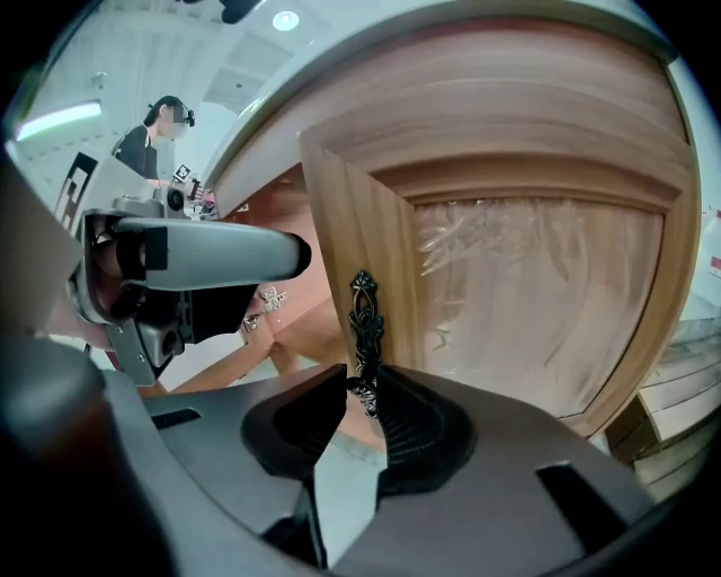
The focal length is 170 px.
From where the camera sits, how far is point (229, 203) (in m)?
0.211

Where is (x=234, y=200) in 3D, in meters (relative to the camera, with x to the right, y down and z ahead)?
(-0.182, -0.119, 0.200)

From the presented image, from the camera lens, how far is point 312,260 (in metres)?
0.445

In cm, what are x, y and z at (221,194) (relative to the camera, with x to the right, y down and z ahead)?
(-23.1, -14.5, 21.7)

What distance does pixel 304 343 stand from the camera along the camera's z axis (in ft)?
1.057

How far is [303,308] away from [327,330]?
111 millimetres

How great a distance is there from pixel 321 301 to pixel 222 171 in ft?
1.252

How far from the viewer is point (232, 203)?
20.6cm

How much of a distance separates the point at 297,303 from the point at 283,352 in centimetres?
12.1

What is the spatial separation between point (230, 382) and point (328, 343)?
0.212m

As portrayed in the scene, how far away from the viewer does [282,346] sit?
0.334 meters

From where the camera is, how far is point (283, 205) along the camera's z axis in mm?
357

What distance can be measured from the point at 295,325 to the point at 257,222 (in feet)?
0.798

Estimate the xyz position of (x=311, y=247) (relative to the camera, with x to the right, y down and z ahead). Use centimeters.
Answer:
(-13.0, -9.2, 44.0)

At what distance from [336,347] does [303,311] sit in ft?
0.534

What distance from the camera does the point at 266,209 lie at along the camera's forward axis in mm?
323

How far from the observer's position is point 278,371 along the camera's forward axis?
37.0 centimetres

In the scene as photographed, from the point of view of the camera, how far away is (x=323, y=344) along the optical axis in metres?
0.316
